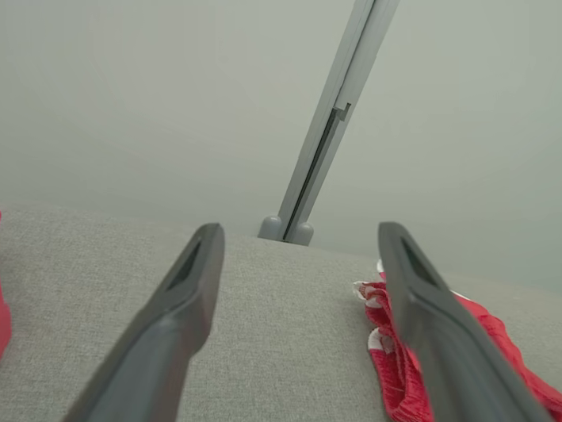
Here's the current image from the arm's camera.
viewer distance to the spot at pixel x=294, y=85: 679 mm
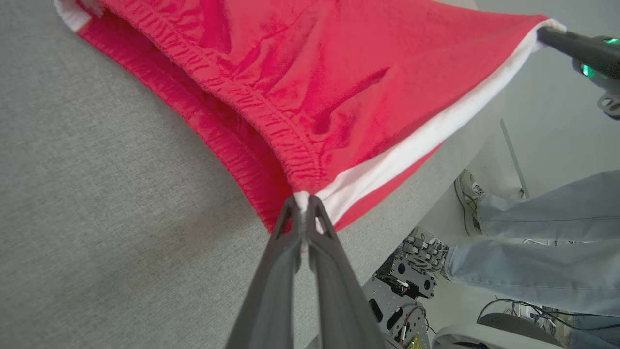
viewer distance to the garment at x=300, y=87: 184 mm
